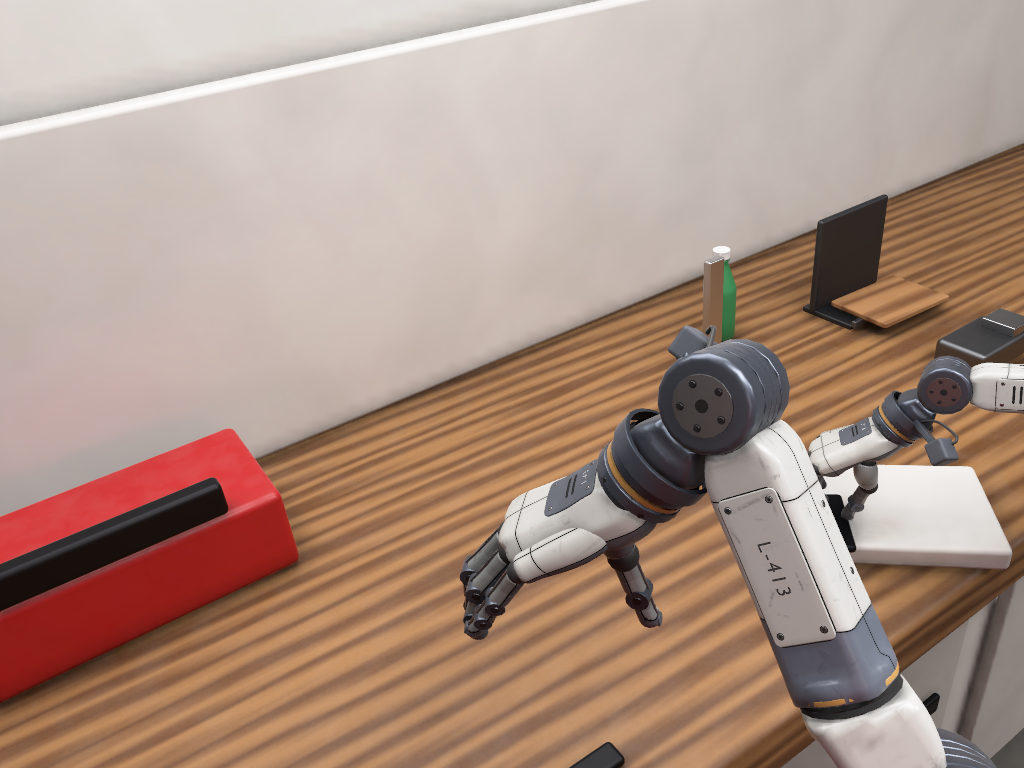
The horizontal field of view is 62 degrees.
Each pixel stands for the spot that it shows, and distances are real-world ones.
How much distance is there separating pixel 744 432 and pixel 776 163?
158.8 cm

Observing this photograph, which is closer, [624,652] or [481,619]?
[481,619]

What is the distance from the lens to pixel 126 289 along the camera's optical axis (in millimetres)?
1224

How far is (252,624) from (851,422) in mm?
964

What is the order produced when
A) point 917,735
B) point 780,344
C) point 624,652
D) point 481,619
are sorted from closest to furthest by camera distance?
1. point 917,735
2. point 481,619
3. point 624,652
4. point 780,344

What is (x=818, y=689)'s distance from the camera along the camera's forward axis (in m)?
0.453

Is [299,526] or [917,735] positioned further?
[299,526]

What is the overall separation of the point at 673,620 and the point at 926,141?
1.653 m

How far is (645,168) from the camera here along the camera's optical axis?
5.504ft

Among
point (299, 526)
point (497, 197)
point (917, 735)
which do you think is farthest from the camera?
point (497, 197)

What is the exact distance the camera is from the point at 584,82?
1519 millimetres

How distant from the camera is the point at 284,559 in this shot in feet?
3.955

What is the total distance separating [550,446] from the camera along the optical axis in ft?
4.627

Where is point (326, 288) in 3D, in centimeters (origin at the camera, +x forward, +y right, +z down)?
(139.8, -30.3, -15.6)

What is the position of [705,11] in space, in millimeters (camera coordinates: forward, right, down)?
(1607, 363, -700)

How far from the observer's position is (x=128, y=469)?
1.241 meters

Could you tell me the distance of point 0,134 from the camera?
107.0cm

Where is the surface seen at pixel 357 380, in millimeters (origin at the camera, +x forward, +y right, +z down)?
(1501, -271, -6)

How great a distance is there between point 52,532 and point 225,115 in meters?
0.614

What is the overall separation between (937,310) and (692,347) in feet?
4.311

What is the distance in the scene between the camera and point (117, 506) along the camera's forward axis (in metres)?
1.167

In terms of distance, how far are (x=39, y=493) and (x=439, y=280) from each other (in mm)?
712
